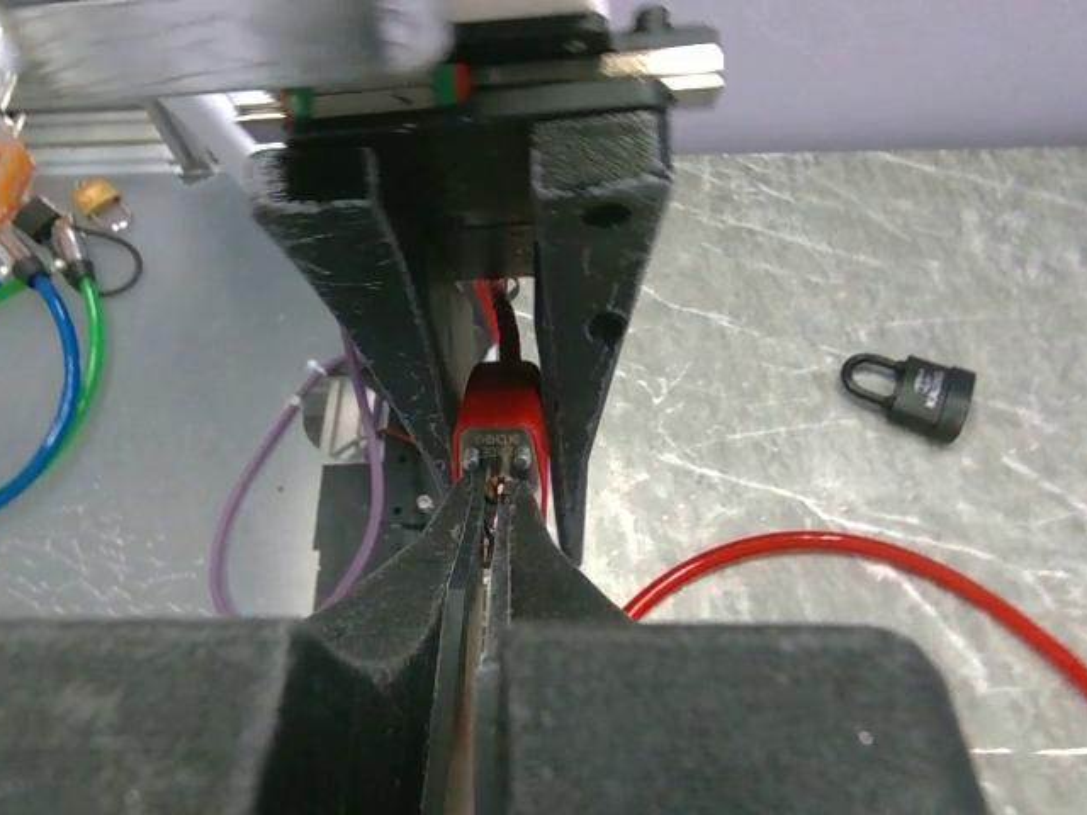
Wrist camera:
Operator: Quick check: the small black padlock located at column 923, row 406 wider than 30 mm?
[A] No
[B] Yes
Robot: [B]
